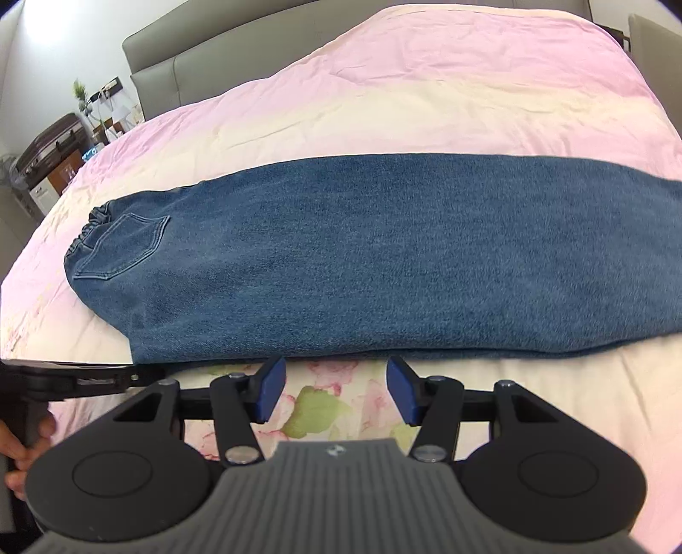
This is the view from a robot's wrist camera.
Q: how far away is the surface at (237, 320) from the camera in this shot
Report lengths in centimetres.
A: about 25.6 cm
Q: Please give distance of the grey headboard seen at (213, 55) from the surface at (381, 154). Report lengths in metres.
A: about 1.065 m
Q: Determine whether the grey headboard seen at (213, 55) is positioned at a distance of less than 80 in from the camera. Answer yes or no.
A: yes
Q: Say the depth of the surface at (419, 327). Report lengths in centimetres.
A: about 21.7 cm
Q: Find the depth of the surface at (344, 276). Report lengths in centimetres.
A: about 26.7 cm
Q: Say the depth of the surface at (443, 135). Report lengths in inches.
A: about 14.6 in
